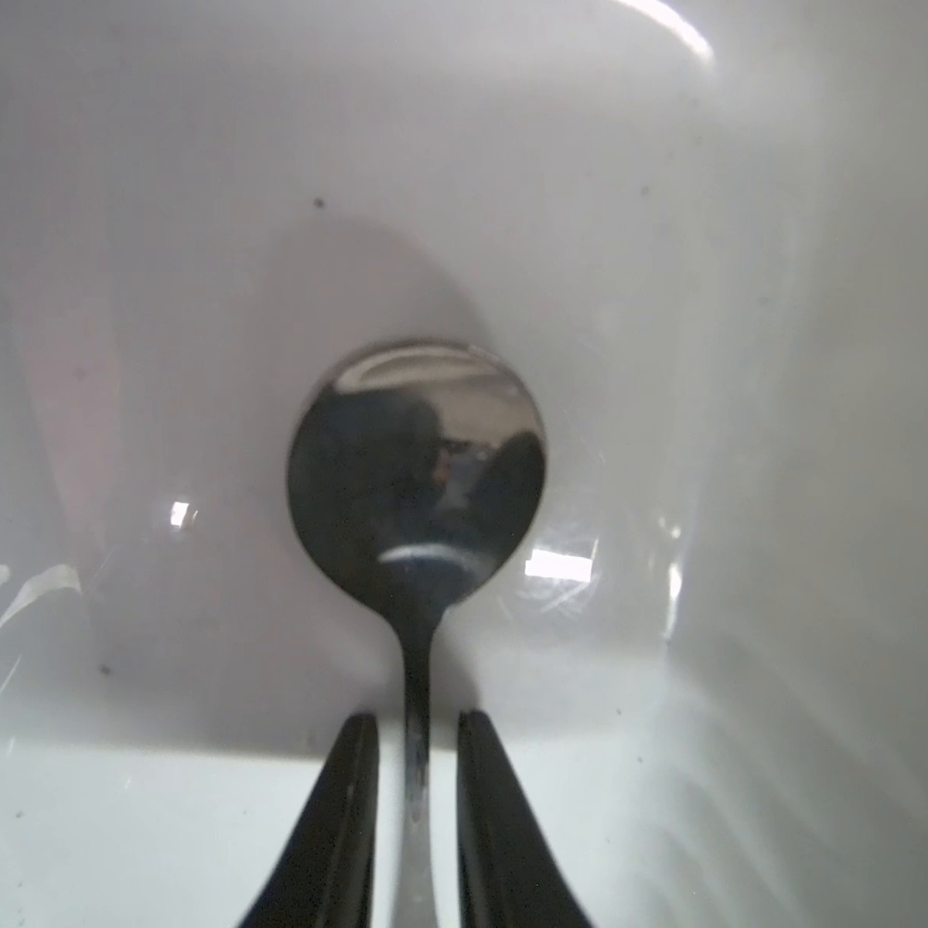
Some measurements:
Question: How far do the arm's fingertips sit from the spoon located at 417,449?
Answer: 2.2 inches.

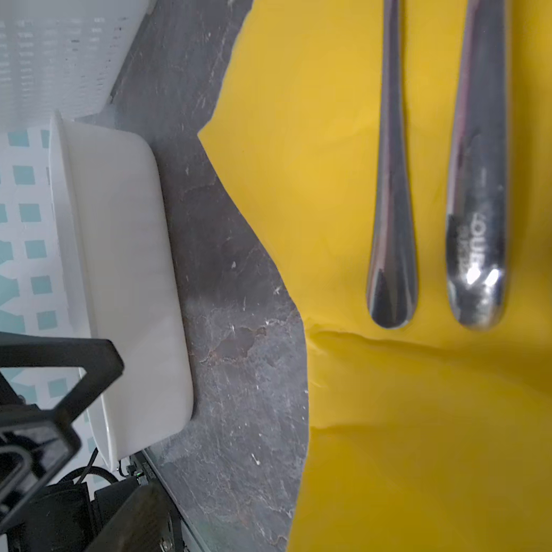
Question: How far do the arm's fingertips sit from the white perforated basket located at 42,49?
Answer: 10.8 inches.

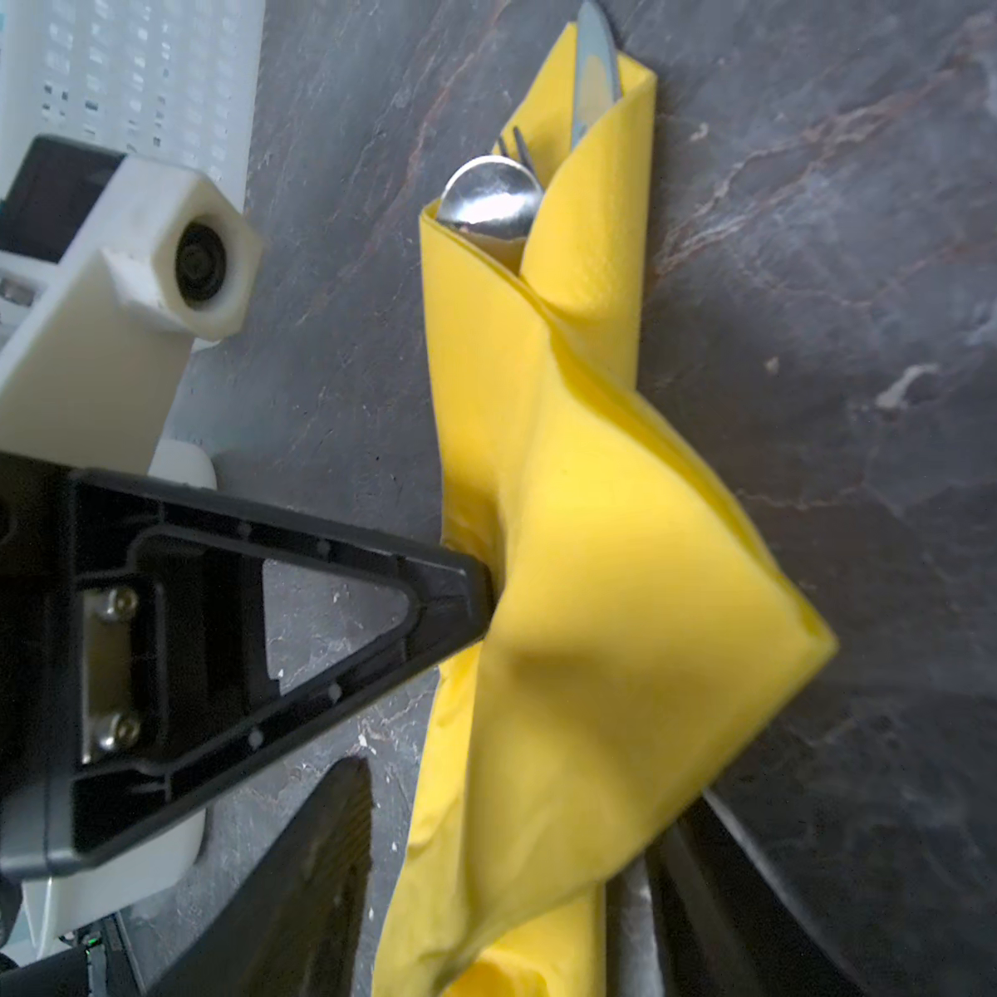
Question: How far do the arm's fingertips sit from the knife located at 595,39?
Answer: 5.9 inches.

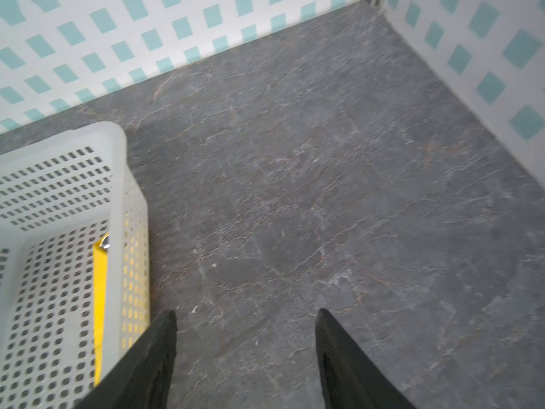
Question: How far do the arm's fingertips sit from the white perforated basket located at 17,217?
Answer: 14.3 inches.

